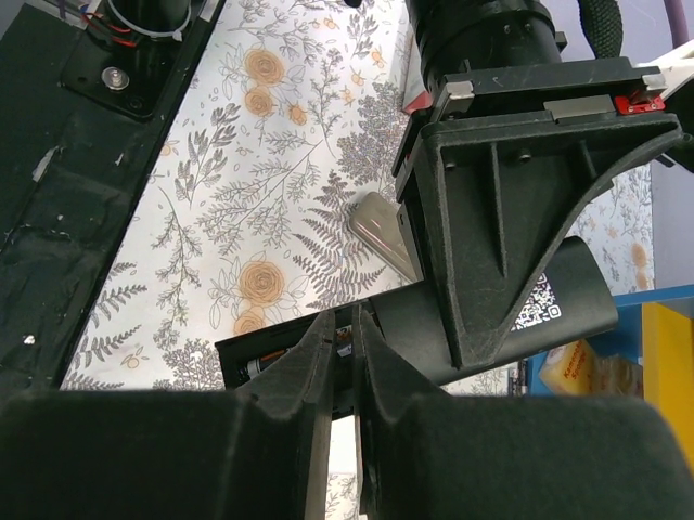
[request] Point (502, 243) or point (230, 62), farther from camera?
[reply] point (230, 62)
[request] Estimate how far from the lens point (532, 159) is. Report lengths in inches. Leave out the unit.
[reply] 6.4
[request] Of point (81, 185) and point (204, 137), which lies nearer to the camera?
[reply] point (81, 185)
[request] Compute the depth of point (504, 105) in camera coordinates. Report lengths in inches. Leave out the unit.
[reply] 6.2
